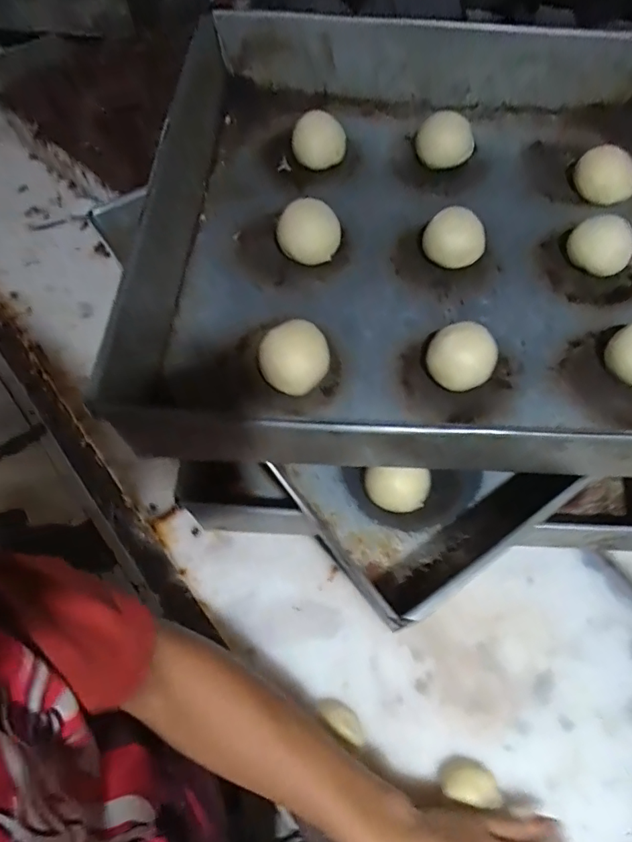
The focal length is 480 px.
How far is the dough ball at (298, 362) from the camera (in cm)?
31.5
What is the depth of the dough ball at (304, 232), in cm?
36.5
